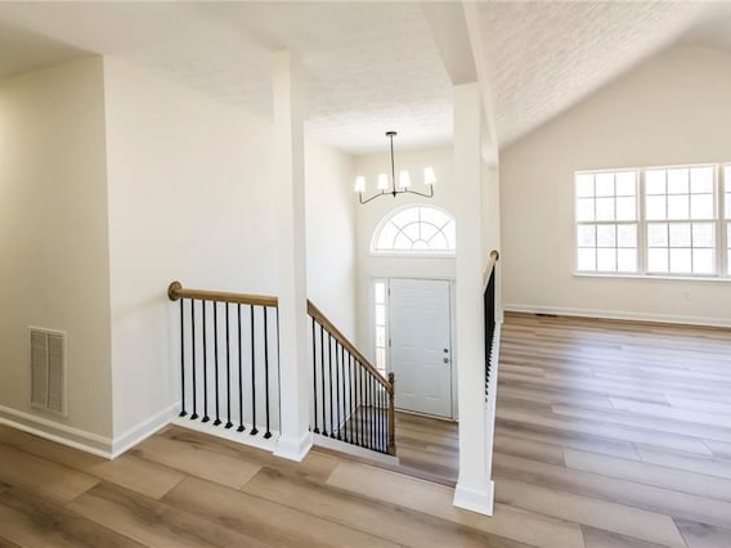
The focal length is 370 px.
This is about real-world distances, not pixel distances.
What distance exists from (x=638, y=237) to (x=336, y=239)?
14.3 feet

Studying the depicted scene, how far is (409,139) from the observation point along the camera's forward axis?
183 inches

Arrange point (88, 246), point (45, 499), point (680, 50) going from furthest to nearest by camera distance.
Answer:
1. point (680, 50)
2. point (88, 246)
3. point (45, 499)

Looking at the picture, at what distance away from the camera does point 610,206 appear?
524 centimetres

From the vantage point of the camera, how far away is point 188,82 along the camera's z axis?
106 inches

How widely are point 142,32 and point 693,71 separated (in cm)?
630

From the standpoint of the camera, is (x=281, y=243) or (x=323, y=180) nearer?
(x=281, y=243)

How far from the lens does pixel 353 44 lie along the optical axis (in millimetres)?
2236

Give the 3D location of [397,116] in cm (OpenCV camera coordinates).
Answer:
(33, -159, 368)

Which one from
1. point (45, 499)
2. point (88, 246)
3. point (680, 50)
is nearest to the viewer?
point (45, 499)

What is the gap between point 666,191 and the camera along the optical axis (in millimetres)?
4956

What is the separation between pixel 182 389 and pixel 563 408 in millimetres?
2794

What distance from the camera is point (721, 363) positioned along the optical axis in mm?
3363

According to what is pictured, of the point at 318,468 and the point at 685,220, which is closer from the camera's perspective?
the point at 318,468

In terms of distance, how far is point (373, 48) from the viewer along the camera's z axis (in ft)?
7.54

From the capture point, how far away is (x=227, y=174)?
3124mm

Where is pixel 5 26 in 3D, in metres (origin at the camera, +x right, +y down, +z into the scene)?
(-1.86, -1.28, 1.99)

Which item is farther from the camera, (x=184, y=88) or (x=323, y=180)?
(x=323, y=180)

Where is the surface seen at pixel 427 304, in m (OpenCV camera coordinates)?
(0.95, 0.45, 5.46)

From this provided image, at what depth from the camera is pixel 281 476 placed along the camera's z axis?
2013 millimetres

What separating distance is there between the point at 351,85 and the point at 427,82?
1.95 ft

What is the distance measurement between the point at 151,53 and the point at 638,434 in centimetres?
386

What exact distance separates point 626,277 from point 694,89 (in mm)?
2610
